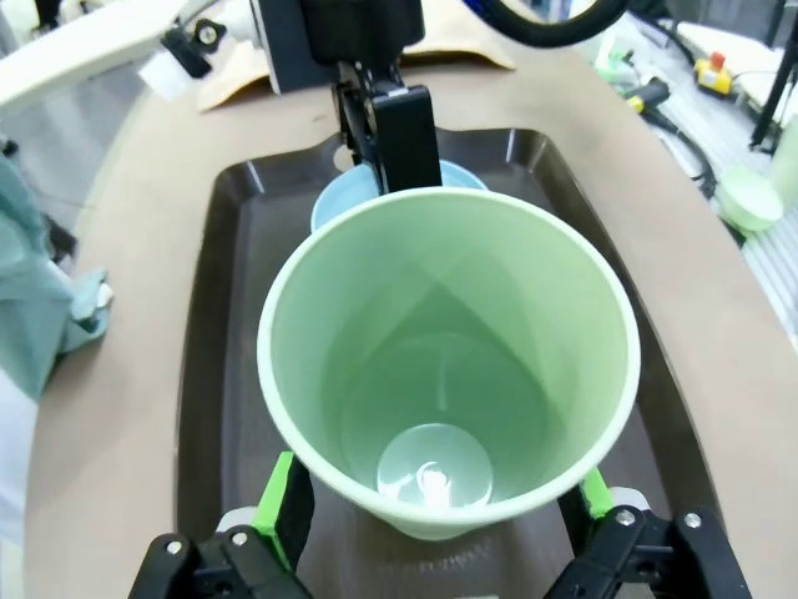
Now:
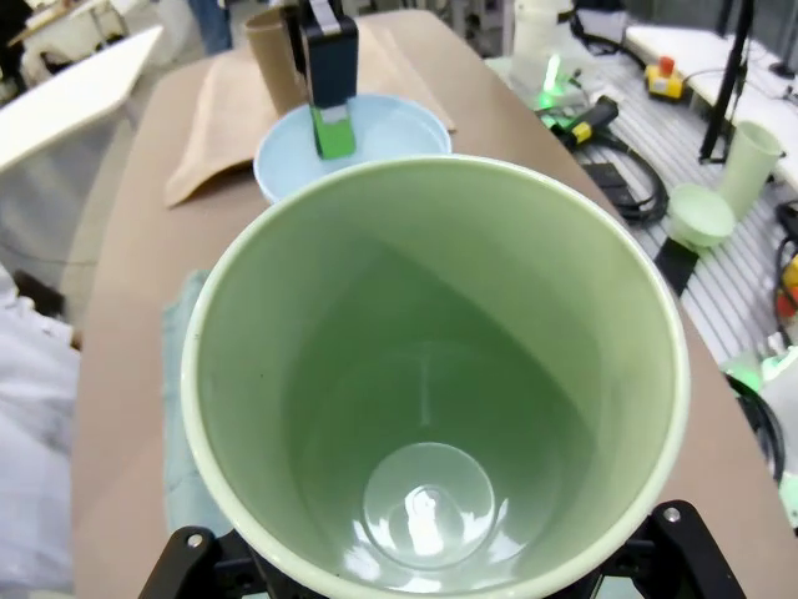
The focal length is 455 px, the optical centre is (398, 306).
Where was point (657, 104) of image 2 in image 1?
[705, 96]
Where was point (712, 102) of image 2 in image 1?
[761, 101]
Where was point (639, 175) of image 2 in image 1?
[687, 155]
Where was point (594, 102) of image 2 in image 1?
[645, 83]
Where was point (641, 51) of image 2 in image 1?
[691, 46]
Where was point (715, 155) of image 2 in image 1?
[764, 145]
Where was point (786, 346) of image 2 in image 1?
out of view
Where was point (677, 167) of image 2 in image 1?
[724, 154]
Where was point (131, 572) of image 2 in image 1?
[90, 489]
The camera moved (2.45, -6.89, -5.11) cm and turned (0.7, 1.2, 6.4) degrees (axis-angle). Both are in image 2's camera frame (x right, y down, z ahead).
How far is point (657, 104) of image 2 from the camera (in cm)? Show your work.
In image 1: (705, 96)
Lens distortion: too large to triangulate
Depth by eye ≈ 81.8 cm
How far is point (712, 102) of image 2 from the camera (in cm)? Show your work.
In image 1: (761, 101)
Lens distortion: too large to triangulate
Depth by eye ≈ 73.9 cm
